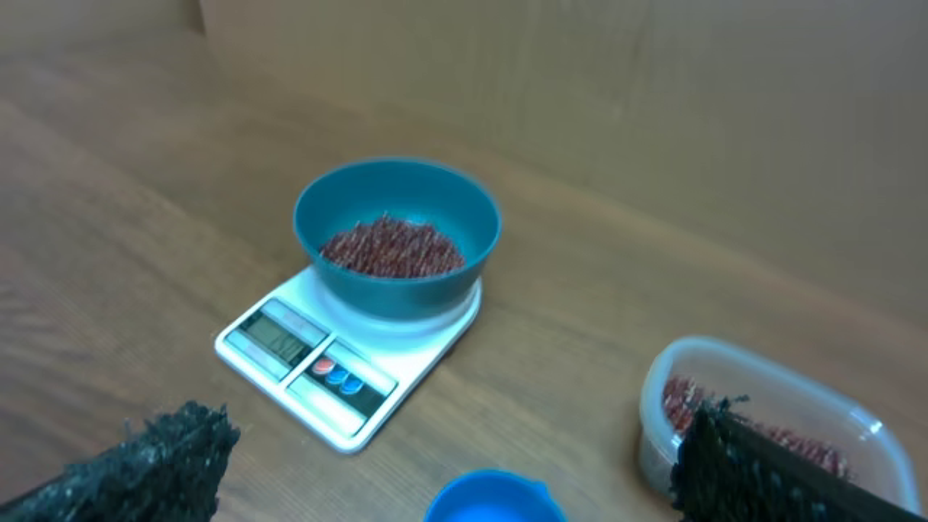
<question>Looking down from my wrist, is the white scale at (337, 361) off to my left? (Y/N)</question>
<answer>Y</answer>
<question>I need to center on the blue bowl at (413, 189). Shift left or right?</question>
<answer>left</answer>
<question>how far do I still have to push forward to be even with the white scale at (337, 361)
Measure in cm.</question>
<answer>22.9 cm</answer>
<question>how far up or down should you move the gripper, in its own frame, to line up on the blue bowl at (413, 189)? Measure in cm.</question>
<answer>down: 5.7 cm</answer>
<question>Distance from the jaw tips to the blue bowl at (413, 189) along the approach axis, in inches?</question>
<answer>14.7 in</answer>
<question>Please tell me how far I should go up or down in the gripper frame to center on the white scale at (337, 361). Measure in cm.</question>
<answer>down: 15.5 cm</answer>
